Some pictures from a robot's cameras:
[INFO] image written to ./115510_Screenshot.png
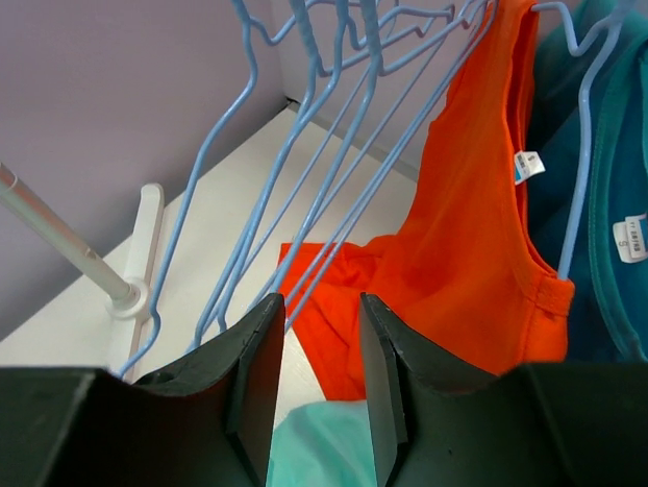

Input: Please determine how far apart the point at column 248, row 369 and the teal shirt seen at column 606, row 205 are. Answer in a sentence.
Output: The teal shirt seen at column 606, row 205 lies at a distance from the point at column 248, row 369 of about 10.5 inches.
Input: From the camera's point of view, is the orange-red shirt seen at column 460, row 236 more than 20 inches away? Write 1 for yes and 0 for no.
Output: 0
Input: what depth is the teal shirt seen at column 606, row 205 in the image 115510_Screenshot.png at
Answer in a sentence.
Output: Relative to the camera, the teal shirt seen at column 606, row 205 in the image 115510_Screenshot.png sits at a depth of 10.3 inches.
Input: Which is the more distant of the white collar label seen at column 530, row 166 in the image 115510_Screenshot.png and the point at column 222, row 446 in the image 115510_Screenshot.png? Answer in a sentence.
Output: Of the white collar label seen at column 530, row 166 in the image 115510_Screenshot.png and the point at column 222, row 446 in the image 115510_Screenshot.png, the camera is farther from the white collar label seen at column 530, row 166 in the image 115510_Screenshot.png.
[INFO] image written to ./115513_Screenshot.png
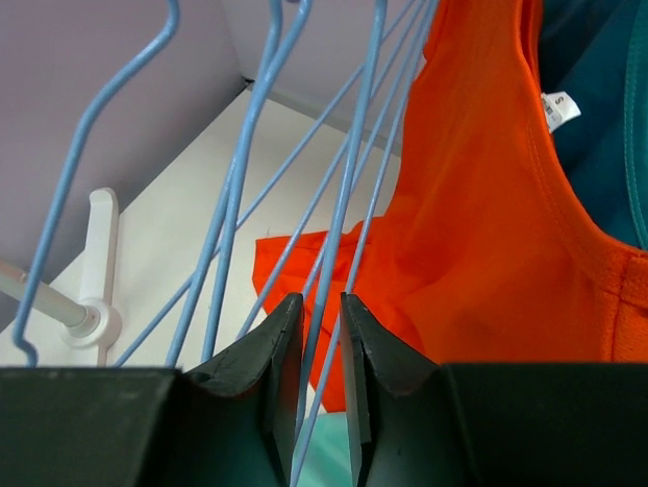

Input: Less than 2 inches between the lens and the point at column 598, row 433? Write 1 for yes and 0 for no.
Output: 1
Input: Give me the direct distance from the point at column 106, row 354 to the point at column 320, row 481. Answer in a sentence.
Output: From the point at column 106, row 354 to the point at column 320, row 481 it is 10.9 inches.
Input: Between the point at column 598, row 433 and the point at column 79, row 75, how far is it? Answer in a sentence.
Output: The vector from the point at column 79, row 75 to the point at column 598, row 433 has a length of 22.1 inches.
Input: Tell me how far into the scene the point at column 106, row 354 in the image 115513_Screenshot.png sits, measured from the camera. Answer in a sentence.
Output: The z-distance from the camera to the point at column 106, row 354 in the image 115513_Screenshot.png is 18.2 inches.
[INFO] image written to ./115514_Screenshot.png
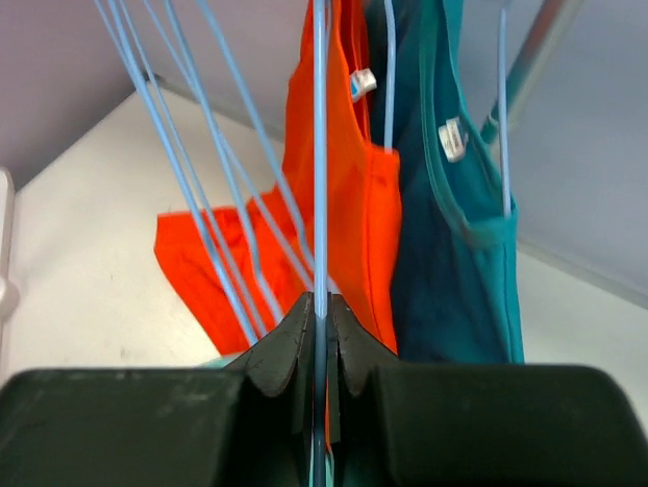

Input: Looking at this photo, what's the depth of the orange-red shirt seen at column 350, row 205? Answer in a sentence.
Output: Seen from the camera, the orange-red shirt seen at column 350, row 205 lies at a depth of 8.7 inches.
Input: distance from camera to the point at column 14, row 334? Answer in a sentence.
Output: From the lens, the point at column 14, row 334 is about 18.2 inches away.
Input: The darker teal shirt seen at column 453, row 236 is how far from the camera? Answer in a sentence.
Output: The distance between the lens and the darker teal shirt seen at column 453, row 236 is 10.5 inches.
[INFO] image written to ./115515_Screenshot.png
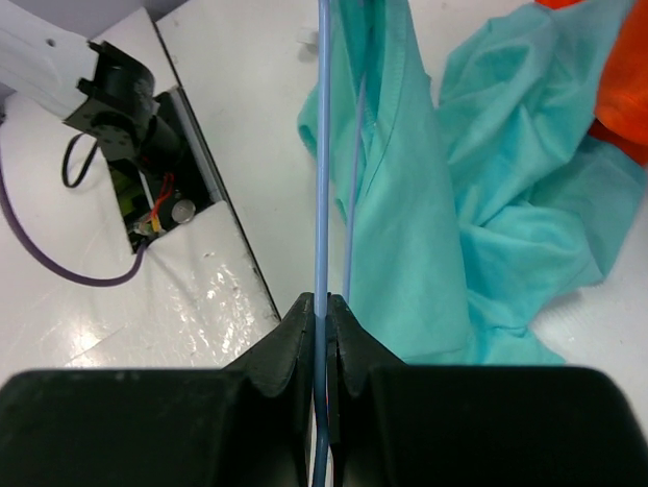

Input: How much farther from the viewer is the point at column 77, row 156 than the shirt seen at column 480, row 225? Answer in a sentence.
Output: The extra depth of the point at column 77, row 156 over the shirt seen at column 480, row 225 is 8.2 inches.
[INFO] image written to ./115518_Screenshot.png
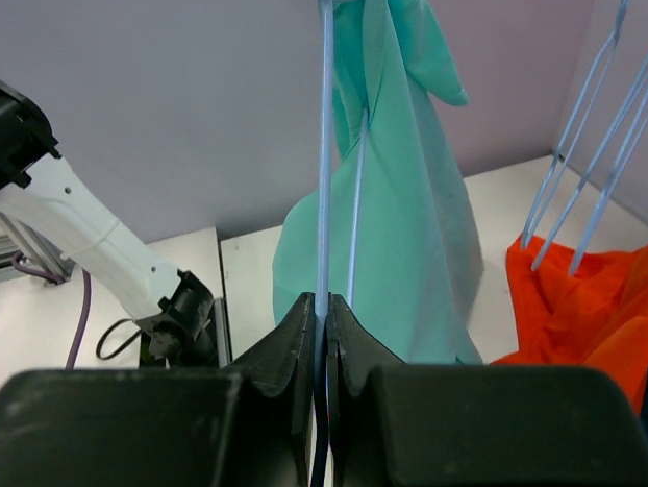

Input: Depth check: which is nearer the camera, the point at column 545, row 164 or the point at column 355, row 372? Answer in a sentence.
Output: Measured from the camera, the closer of the point at column 545, row 164 and the point at column 355, row 372 is the point at column 355, row 372.
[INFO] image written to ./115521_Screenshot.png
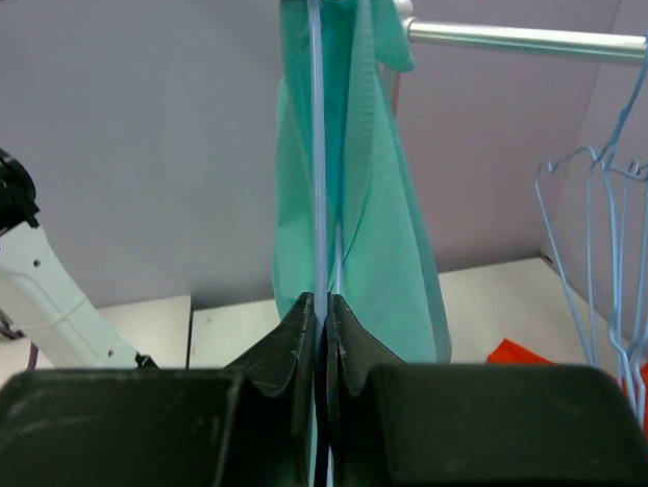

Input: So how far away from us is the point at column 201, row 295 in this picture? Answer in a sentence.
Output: The camera is separated from the point at column 201, row 295 by 30.6 inches.
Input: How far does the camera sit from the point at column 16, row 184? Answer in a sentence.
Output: The distance between the lens and the point at column 16, row 184 is 13.5 inches.
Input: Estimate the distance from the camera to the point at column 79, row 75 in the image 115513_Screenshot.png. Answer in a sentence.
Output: From the look of it, the point at column 79, row 75 in the image 115513_Screenshot.png is 18.1 inches from the camera.
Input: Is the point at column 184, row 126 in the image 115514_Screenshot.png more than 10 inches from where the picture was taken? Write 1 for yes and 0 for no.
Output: 1
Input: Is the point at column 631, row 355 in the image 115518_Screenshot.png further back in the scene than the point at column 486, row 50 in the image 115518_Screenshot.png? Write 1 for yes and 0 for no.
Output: 0
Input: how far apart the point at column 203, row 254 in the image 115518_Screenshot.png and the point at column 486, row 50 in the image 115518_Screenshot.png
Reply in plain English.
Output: Straight-line distance, the point at column 203, row 254 in the image 115518_Screenshot.png to the point at column 486, row 50 in the image 115518_Screenshot.png: 24.4 inches.
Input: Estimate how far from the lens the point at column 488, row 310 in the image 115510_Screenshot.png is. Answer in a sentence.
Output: The distance between the camera and the point at column 488, row 310 in the image 115510_Screenshot.png comes out to 8.3 inches.
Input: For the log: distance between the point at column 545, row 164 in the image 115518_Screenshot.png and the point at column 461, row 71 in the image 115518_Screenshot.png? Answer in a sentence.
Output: The distance of the point at column 545, row 164 in the image 115518_Screenshot.png from the point at column 461, row 71 in the image 115518_Screenshot.png is about 11.4 inches.
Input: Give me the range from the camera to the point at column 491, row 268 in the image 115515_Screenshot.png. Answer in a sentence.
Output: The point at column 491, row 268 in the image 115515_Screenshot.png is at a depth of 13.2 inches.
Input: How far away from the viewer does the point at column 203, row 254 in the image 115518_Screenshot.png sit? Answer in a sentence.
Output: The depth of the point at column 203, row 254 in the image 115518_Screenshot.png is 29.4 inches.
